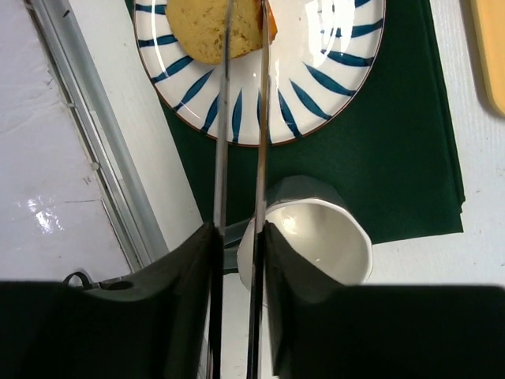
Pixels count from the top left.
the plate at (x=331, y=71) separation from fingertips = 18 centimetres
gripper tip distance to the bread at (x=201, y=28) = 17 centimetres
